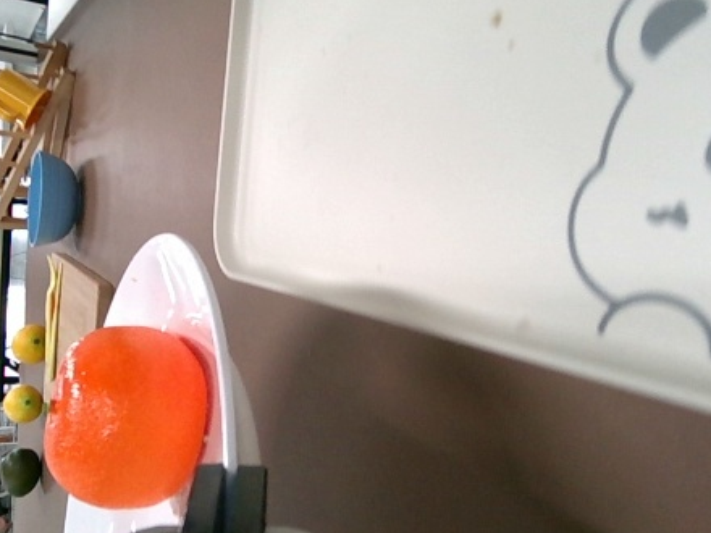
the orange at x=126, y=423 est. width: 6 cm
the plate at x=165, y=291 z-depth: 26 cm
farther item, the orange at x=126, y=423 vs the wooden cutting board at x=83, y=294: the wooden cutting board
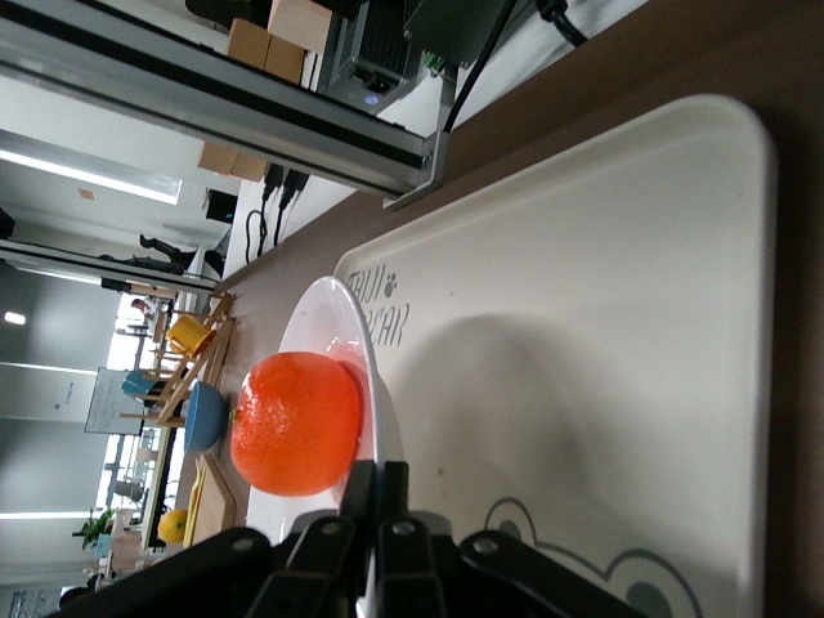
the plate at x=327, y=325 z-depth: 27 cm
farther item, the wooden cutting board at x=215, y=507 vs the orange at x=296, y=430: the wooden cutting board
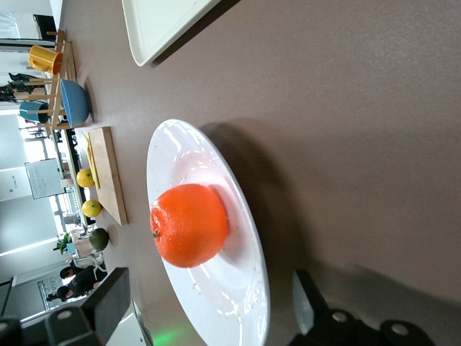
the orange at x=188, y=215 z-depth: 23 cm
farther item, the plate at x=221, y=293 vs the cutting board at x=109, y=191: the cutting board
